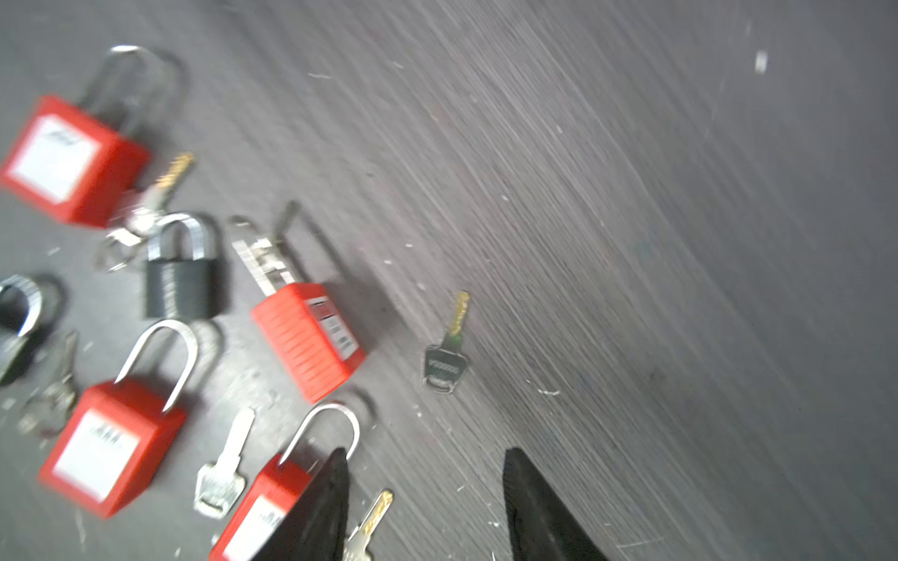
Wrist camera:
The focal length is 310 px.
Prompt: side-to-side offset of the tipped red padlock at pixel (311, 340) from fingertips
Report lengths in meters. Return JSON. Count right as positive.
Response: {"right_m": -0.047}

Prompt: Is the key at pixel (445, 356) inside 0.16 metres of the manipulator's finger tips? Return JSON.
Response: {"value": true}

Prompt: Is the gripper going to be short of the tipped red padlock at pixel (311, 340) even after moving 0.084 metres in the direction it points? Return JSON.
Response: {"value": false}

